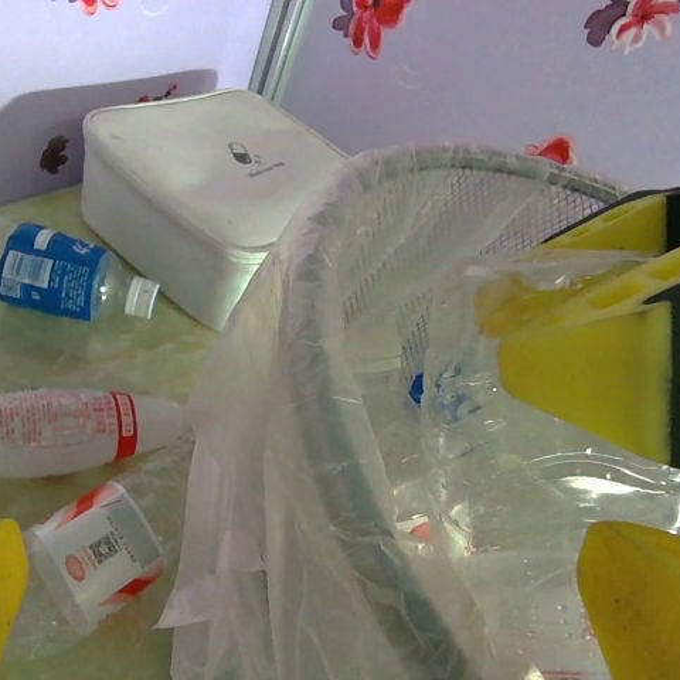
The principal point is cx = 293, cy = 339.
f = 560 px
- Where in 3D space is the QR-code bottle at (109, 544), relative to the camera? Use the camera axes x right, y down, z forward and give the answer in cm.
= (-9.5, 10.6, 28.6)
